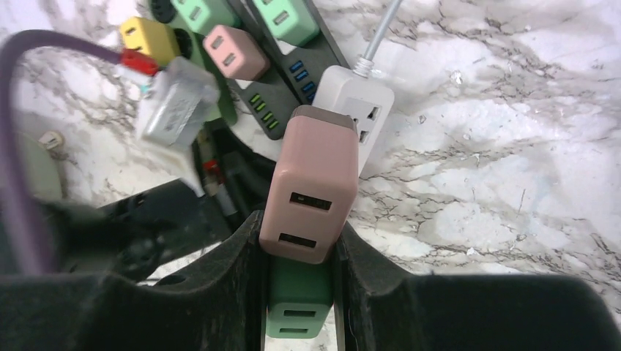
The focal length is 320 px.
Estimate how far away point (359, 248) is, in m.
0.097
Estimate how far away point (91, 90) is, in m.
0.436
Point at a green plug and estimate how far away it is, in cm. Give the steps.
Pixel: (300, 300)
Edge pixels: (268, 297), (332, 301)
Size in pixels = √((332 - 268)² + (301 - 297)²) = 64 px
True size ≈ 2.3 cm
Distance from the camera = focal length × true size / size in pixels = 320 × 2.3 / 64 = 11.5 cm
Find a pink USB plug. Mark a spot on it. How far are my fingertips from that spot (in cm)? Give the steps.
Where the fingertips would meet: pixel (301, 217), depth ≈ 14.9 cm
Pink USB plug: pixel (313, 189), depth ≈ 9.5 cm
Ahead = object depth - fingertip depth = 9.5 - 14.9 = -5.4 cm
Right of the fingertips ≈ 0.6 cm
Down from the fingertips ≈ -1.5 cm
Straight-line distance = √(ahead² + right² + down²) = √((-5.4)² + 0.6² + (-1.5)²) = 5.6 cm
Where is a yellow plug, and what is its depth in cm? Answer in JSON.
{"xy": [147, 36], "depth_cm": 29.3}
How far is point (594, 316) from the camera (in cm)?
3.1
